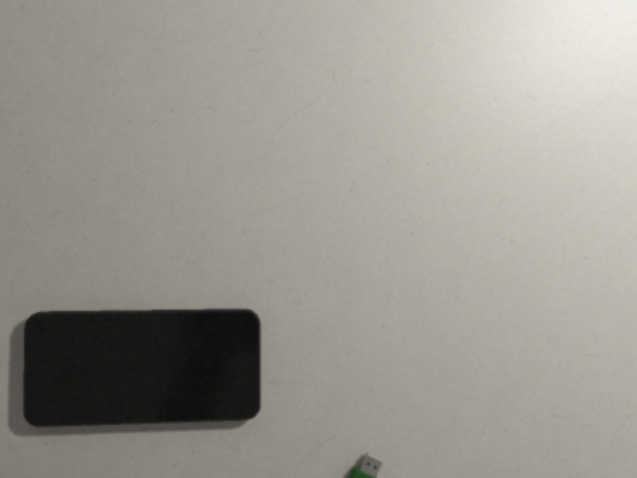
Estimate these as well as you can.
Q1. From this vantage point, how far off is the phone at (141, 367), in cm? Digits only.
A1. 36.0

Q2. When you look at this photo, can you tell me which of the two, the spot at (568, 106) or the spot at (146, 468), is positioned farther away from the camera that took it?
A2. spot at (568, 106)

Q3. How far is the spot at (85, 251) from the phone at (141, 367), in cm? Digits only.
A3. 8.4

